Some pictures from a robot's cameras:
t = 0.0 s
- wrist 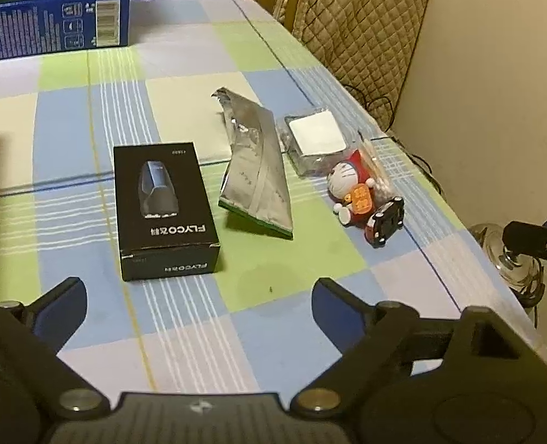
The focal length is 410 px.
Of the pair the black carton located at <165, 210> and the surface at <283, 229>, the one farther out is the surface at <283, 229>.
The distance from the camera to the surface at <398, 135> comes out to 1137mm.
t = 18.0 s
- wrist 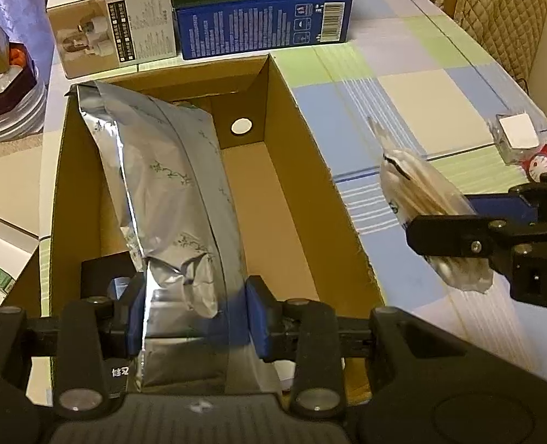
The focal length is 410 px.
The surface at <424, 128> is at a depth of 541mm.
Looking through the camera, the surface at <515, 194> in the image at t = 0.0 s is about 836mm away.
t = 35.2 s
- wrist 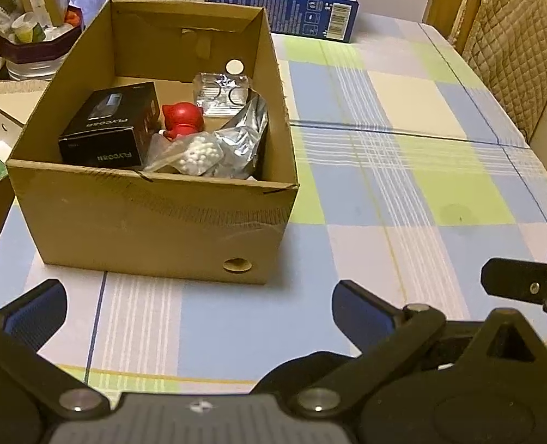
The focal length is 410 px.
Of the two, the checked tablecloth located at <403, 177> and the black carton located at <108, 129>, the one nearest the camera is the black carton.
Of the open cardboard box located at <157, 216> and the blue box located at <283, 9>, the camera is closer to the open cardboard box.
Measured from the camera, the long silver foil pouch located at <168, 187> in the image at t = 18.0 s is 130mm away.
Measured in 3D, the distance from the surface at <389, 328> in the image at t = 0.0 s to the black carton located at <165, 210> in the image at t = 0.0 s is 260mm.
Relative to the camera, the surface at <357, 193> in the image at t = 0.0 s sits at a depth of 405mm.
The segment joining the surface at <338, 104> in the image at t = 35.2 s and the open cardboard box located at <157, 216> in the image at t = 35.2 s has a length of 393mm.
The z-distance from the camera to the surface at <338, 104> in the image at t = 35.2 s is 589mm.
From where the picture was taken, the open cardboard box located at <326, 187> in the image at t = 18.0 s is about 319mm away.
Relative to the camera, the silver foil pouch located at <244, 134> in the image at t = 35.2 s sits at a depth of 395mm.
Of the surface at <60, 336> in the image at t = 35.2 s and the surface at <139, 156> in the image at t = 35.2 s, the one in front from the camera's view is the surface at <60, 336> in the image at t = 35.2 s.
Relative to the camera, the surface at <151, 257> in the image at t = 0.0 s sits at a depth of 302mm.
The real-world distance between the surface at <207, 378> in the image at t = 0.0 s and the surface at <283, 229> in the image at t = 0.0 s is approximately 159mm.
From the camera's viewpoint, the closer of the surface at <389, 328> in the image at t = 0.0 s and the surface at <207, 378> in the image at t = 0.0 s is the surface at <389, 328> in the image at t = 0.0 s.
